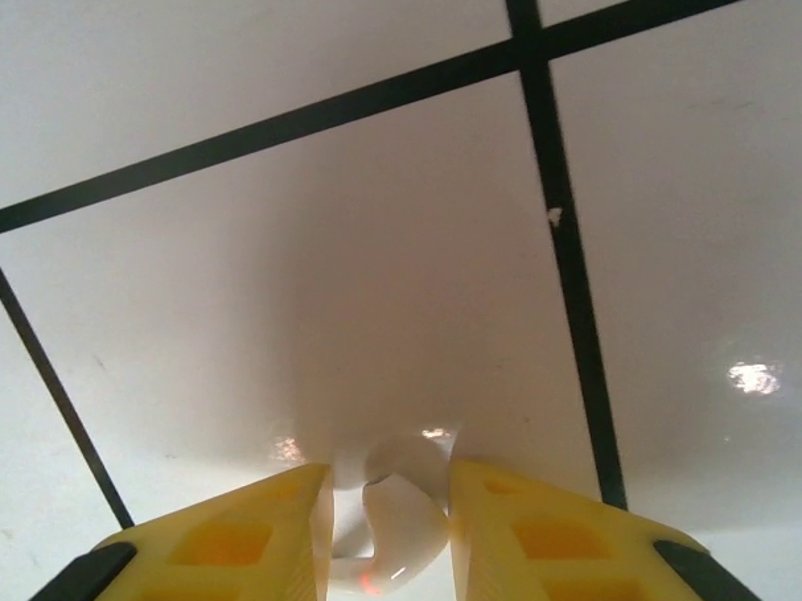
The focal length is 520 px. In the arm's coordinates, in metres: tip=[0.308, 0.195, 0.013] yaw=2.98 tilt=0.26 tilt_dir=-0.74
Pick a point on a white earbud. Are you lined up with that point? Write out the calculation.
White earbud: pixel (399, 503)
Going straight down, the gripper lands at: (390, 488)
Error right in the image ≈ 0.002 m
Error up in the image ≈ -0.001 m
Image right, in the arm's axes = (cos(yaw), sin(yaw)) = (cos(2.98), sin(2.98)) = (-0.987, 0.161)
Image up, in the arm's axes = (-sin(yaw), cos(yaw)) = (-0.161, -0.987)
Move = error right * image right + error up * image up = 0.002 * (-0.987, 0.161) + (-0.001) * (-0.161, -0.987) = (-0.002, 0.001) m
Goal = tip + move = (0.308, 0.195) + (-0.002, 0.001) = (0.306, 0.196) m
Distance to move = sqrt((-0.002)^2 + 0.001^2) = 0.002 m
Lined up (within 0.02 m)? 0.002 < 0.02, so yes
